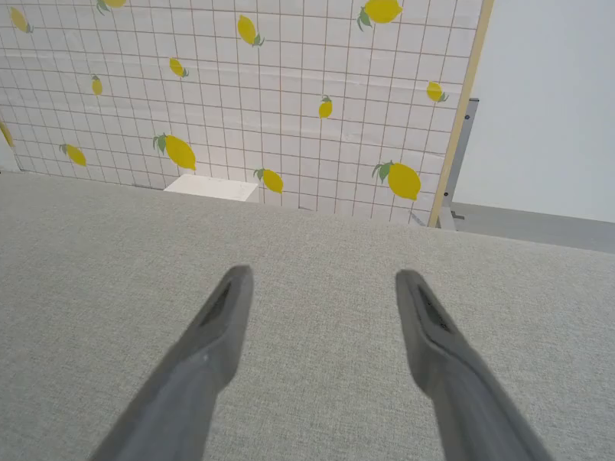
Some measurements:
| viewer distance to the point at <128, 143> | 106 cm. |
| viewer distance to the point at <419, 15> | 76 cm. |
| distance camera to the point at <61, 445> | 21 cm. |
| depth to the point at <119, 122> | 103 cm. |
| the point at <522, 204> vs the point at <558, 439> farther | The point at <522, 204>. |
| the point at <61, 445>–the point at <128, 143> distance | 100 cm. |
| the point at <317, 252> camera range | 38 cm. |
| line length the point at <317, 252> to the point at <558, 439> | 24 cm. |
